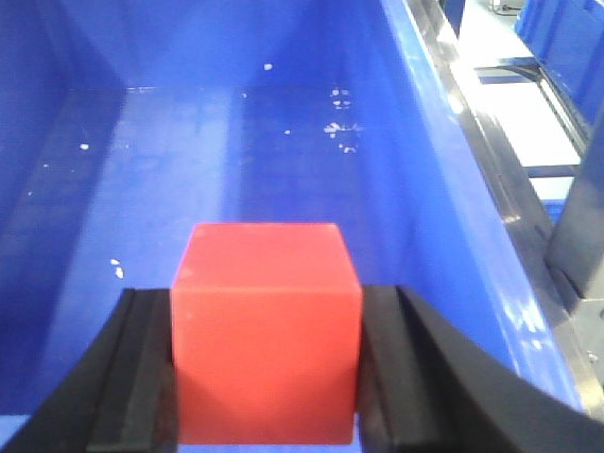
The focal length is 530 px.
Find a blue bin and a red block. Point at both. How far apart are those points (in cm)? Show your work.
Blue bin: pixel (559, 23), depth ≈ 85.3 cm
Red block: pixel (265, 294), depth ≈ 9.3 cm
Difference across the image ≈ 54.3 cm
Depth difference = 85.3 - 9.3 = 76.0 cm
Total distance = sqrt(difference across the image^2 + depth difference^2) = sqrt(54.3^2 + 76.0^2) = 93.4 cm
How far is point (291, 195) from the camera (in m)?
0.470
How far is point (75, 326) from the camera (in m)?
0.386
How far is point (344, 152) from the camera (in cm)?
50.8
